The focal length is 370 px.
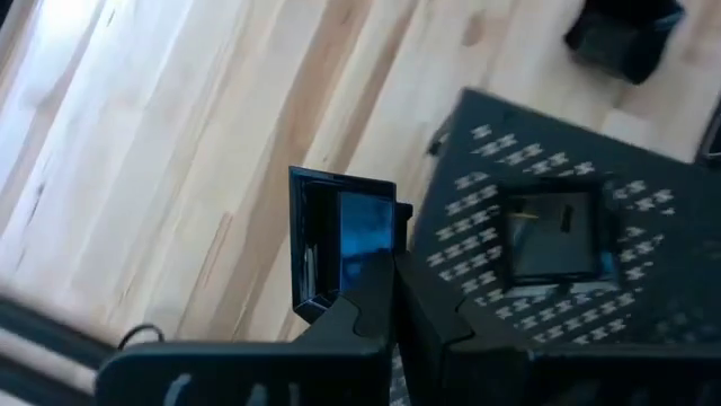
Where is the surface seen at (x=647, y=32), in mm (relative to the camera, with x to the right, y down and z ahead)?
(267, -164, 340)

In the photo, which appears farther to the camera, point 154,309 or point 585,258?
point 154,309

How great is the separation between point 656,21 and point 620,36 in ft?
0.106

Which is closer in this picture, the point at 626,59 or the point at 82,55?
the point at 626,59

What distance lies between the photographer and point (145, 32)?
0.387 meters

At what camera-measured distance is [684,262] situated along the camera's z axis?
21.2cm

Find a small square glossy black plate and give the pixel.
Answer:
(337, 226)

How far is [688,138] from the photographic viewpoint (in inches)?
14.37

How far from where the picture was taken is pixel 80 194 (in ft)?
1.256

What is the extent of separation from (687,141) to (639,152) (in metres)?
0.224

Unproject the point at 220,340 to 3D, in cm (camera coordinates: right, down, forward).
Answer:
(-15.0, 14.0, 38.0)

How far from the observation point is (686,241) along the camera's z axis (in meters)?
0.213

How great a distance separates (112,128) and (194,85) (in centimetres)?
9.9

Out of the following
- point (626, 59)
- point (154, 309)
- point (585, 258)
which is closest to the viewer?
point (585, 258)

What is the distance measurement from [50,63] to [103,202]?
162 millimetres

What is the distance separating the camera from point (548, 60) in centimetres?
37.2

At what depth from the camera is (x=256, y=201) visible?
1.238 ft

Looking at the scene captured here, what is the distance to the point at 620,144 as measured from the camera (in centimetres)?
21.6
